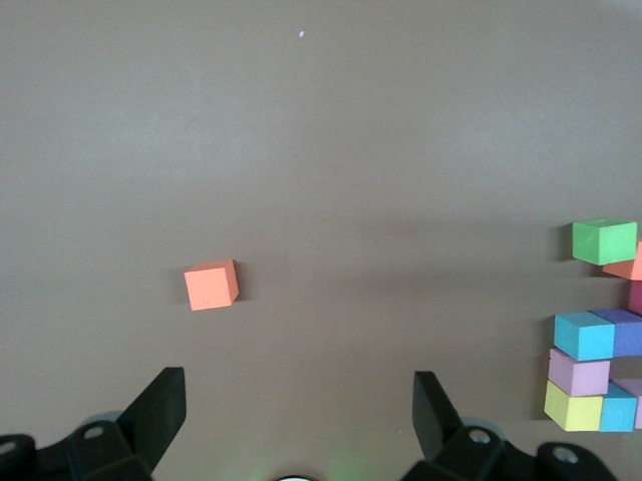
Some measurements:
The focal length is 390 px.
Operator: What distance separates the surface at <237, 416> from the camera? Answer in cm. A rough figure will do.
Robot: About 68 cm.
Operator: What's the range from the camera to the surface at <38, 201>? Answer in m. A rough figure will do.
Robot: It's 0.60 m away.
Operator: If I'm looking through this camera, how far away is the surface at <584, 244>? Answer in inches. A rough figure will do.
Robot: 24 in from the camera.
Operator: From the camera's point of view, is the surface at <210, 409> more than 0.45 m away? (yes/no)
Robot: Yes
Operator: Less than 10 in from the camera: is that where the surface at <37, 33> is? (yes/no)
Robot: No
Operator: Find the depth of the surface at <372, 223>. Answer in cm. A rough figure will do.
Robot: Depth: 63 cm.
